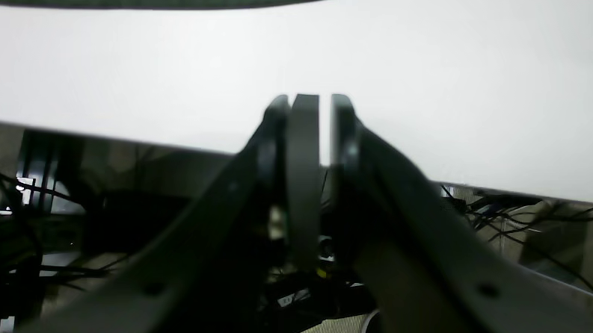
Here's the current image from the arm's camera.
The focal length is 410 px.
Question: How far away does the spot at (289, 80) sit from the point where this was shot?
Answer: about 15.1 cm

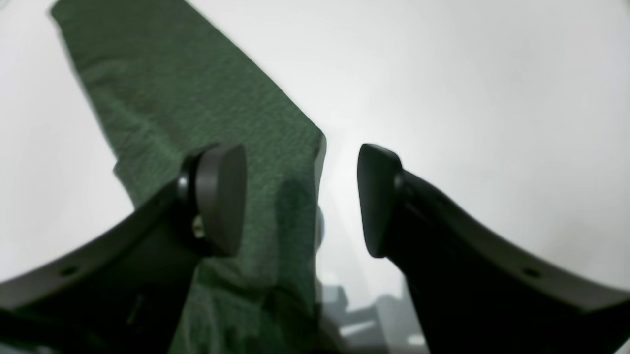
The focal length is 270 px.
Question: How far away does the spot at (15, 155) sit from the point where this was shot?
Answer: about 28.8 cm

